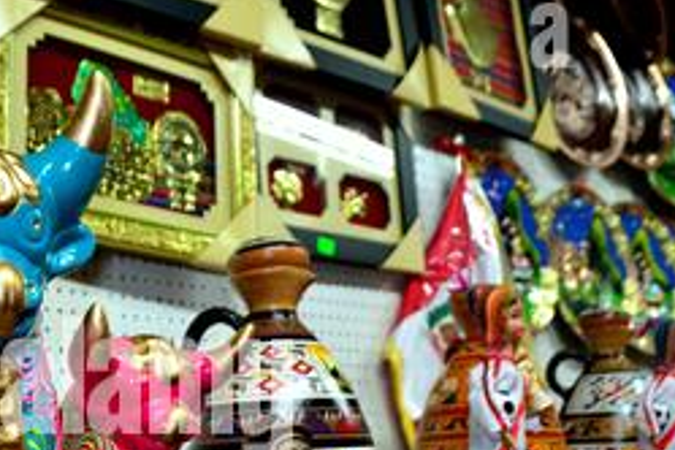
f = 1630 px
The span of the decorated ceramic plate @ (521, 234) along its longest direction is 16 cm.
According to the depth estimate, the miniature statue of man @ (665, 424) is 120 cm from the camera.
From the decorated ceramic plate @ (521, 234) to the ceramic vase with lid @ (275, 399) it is 56 cm.
